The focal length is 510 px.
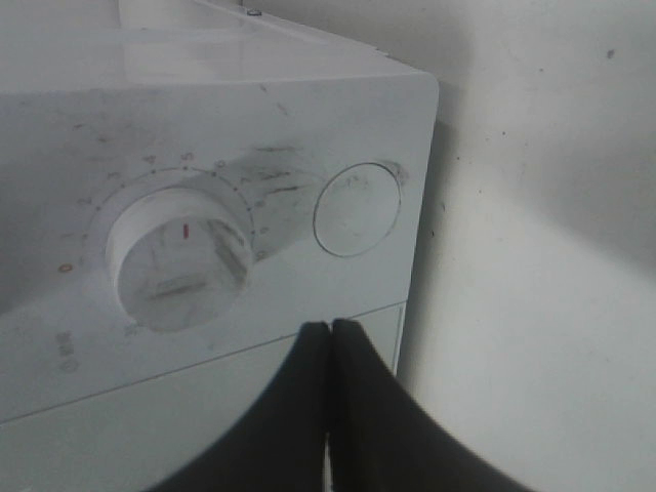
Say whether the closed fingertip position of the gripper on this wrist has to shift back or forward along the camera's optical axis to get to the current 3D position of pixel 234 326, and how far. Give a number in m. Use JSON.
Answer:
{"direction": "forward", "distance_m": 0.054}

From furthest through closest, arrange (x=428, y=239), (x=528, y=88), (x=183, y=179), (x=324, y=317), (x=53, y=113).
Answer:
(x=428, y=239)
(x=324, y=317)
(x=528, y=88)
(x=183, y=179)
(x=53, y=113)

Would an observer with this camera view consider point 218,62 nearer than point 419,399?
Yes

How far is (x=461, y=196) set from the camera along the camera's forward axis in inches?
7.83

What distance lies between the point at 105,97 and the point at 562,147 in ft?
0.424

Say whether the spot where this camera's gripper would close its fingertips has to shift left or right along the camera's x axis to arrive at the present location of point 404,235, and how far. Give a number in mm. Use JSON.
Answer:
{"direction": "right", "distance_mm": 29}

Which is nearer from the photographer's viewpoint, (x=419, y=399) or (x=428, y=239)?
(x=428, y=239)

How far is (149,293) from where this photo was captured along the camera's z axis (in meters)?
0.135

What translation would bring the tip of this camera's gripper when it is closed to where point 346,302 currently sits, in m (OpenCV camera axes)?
(0.007, -0.002, 0.075)

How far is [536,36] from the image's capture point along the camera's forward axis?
0.158 meters

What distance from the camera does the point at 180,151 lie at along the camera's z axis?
140mm

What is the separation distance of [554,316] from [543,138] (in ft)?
0.189

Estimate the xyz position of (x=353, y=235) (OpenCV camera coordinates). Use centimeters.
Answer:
(0.9, 0.3, 18.2)

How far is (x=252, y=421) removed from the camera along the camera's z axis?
0.076 meters

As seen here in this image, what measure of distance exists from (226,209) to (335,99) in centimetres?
4.8

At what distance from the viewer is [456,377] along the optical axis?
21.9 cm

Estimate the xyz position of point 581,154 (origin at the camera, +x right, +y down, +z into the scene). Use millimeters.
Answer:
(74, -21, 151)

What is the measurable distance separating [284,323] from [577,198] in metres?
0.105

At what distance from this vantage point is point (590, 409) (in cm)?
16.2

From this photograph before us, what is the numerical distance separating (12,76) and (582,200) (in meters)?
0.158

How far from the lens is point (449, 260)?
0.693 feet

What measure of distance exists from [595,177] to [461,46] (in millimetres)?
70

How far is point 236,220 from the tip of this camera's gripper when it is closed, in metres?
0.054

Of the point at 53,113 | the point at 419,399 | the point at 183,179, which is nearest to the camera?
the point at 53,113

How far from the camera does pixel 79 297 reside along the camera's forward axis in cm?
14.4

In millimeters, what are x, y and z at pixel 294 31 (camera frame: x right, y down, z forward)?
(-16, -90, 239)

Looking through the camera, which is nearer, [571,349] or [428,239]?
[571,349]
